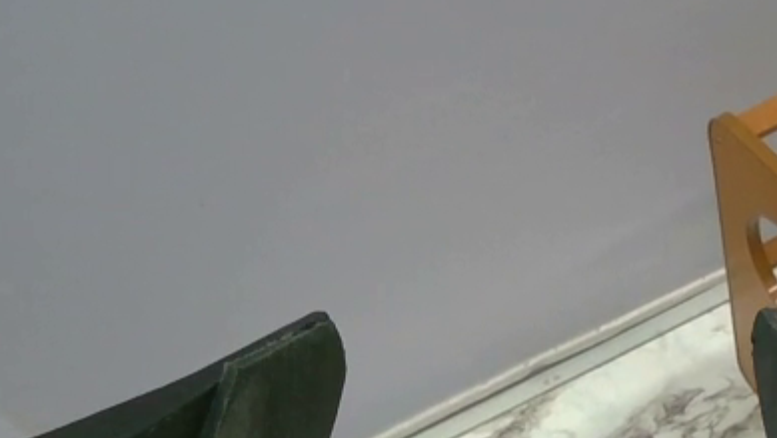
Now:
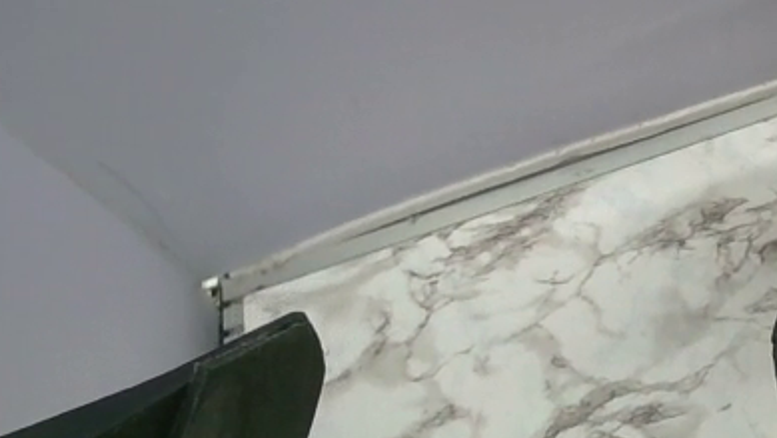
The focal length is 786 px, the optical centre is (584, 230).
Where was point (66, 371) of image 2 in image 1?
out of view
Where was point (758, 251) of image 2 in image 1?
[719, 437]
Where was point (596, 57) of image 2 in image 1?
[549, 279]
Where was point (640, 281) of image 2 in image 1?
out of view
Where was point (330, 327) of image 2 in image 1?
out of view
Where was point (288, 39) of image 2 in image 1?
[274, 307]
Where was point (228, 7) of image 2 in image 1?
[220, 289]
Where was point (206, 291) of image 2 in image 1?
out of view
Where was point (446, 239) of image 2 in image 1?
out of view
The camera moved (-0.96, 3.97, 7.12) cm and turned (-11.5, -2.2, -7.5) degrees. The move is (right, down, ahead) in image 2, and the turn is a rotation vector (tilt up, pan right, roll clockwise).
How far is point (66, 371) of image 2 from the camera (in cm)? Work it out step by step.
In image 1: out of view, so can't triangulate
Estimated depth ~ 50.3 cm
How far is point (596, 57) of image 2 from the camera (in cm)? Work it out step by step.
In image 1: (549, 279)
Lens distortion: small
Without the rotation = (549, 279) rotated by (11.5, 2.2, 7.5) degrees = (583, 118)
Parallax in y = 118 - 57 = 61 px
Pixels from centre = 118 - 230 = -112 px
Depth = (focal length * move down - pixels from centre * move ahead) / parallax = (786 * 3.97 - (-112) * 7.12) / 61 = (3120.42 - (-797.44)) / 61 = 3917.86 / 61 = 64.2 cm
